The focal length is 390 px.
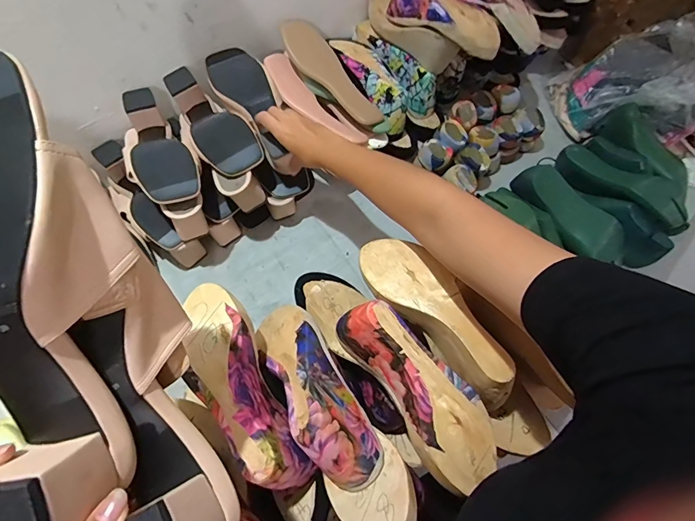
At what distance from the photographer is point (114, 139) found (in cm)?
68.7

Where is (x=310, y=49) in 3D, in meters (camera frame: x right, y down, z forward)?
(-0.065, -0.375, 0.696)

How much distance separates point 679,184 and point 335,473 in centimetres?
75.3

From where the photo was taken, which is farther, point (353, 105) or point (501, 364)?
point (353, 105)

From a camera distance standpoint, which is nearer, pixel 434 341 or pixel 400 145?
pixel 434 341

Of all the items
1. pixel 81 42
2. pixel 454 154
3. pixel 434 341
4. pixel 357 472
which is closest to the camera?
pixel 357 472

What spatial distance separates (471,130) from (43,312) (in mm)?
746

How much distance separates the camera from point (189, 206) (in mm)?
583

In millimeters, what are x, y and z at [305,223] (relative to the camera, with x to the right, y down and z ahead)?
(-78, -68, 724)

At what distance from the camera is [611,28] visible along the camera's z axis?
85.2cm

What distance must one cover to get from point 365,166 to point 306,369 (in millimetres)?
242

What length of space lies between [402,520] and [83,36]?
713mm

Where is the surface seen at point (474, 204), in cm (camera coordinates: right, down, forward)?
(11.8, -5.2, 36.5)

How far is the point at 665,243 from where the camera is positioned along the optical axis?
648 mm

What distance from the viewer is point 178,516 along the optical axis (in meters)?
0.20

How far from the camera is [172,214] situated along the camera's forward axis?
0.57 metres

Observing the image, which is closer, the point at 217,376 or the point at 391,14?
the point at 217,376

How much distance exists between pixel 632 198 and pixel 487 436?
1.663 ft

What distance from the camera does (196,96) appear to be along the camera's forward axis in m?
0.68

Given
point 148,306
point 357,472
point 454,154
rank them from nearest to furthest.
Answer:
point 148,306 → point 357,472 → point 454,154

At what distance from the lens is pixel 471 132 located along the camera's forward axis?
0.76 meters

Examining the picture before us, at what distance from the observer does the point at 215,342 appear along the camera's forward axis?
40.0cm

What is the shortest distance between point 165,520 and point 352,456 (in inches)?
7.64
